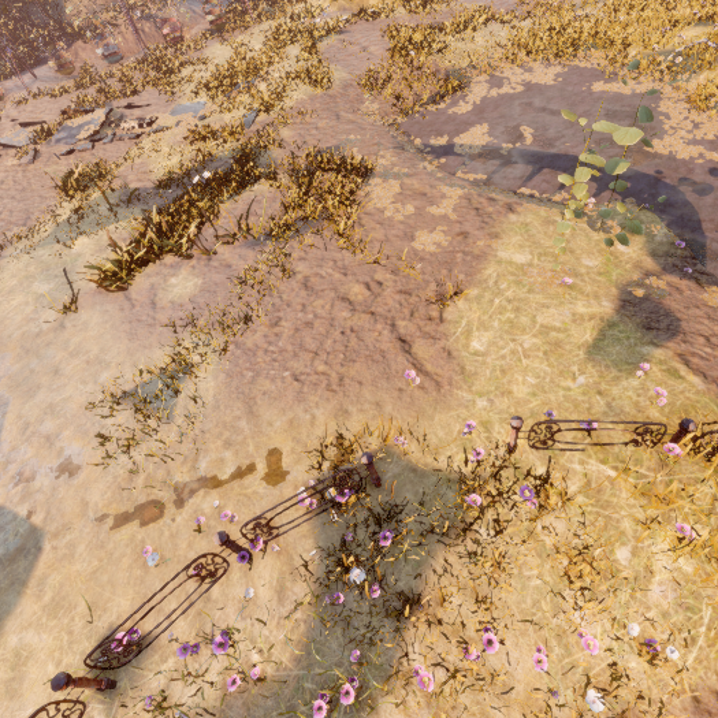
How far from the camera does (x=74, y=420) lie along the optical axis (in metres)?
8.31

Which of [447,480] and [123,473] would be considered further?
[123,473]

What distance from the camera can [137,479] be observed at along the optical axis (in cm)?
732

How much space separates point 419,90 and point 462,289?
10129 mm

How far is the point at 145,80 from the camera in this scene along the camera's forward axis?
20.0 metres

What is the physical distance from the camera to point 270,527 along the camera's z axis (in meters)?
5.84

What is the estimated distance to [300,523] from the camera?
6189 mm

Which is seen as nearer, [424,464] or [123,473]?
[424,464]

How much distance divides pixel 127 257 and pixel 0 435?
4.39 m

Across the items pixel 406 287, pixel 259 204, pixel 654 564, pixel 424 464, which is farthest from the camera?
pixel 259 204

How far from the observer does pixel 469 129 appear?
1302cm

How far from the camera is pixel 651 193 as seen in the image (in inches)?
384

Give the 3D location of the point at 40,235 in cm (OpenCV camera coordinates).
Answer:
(-884, -346, 1250)

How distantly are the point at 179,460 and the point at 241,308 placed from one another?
3.32 m

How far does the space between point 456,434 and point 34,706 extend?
6.26 metres

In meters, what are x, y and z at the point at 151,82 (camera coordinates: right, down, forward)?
(-9.23, -12.37, 19.46)

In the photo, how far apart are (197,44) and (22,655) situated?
2580 centimetres

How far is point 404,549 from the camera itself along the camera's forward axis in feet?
18.4

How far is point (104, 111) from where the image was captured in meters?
18.0

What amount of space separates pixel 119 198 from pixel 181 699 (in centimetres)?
1230

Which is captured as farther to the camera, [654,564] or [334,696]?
[334,696]

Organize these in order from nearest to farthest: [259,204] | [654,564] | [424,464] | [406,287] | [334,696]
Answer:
1. [654,564]
2. [334,696]
3. [424,464]
4. [406,287]
5. [259,204]

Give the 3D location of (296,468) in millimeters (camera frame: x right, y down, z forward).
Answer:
(-945, 1660, 6854)
